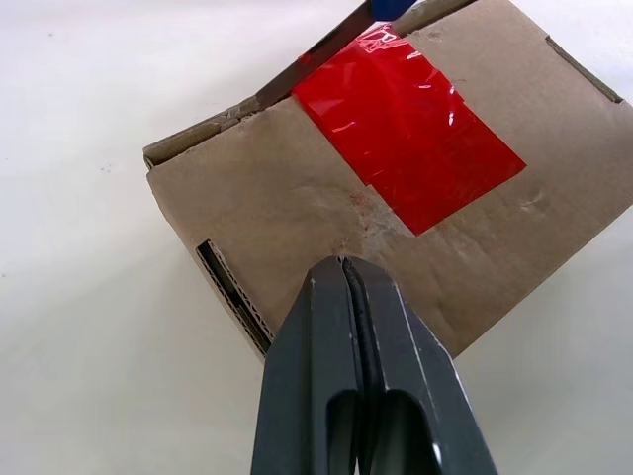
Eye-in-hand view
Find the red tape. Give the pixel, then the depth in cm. column 406, row 147, 12.0 cm
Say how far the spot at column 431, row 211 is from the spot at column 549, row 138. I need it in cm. 4.9 cm
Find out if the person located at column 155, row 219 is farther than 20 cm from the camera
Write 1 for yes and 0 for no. not visible
